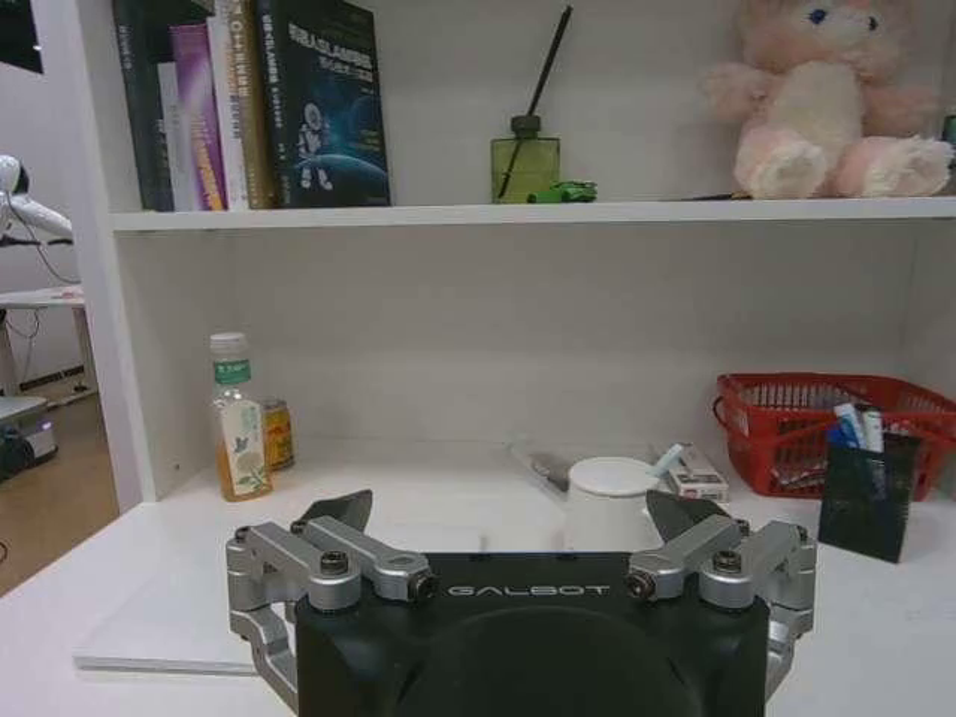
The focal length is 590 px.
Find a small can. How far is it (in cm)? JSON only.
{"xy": [280, 454], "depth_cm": 79.9}
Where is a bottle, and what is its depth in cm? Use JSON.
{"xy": [244, 478], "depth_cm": 71.5}
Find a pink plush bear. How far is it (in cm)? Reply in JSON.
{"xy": [828, 130], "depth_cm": 63.1}
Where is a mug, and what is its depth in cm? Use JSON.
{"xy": [608, 519], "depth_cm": 52.5}
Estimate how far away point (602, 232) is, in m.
0.815
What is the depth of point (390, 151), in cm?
81.8
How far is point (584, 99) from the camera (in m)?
0.777
